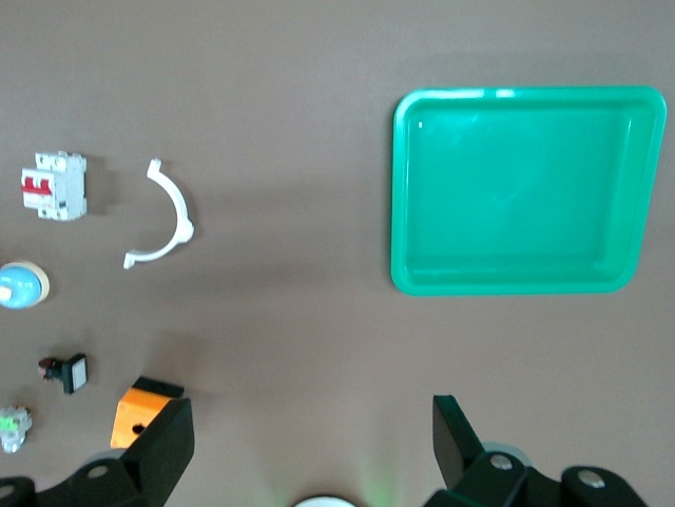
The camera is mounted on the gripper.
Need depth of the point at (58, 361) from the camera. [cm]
59.7
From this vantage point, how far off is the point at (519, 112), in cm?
51.6
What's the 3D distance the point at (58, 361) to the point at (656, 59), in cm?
90.4
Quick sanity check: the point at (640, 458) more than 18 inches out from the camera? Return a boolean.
true
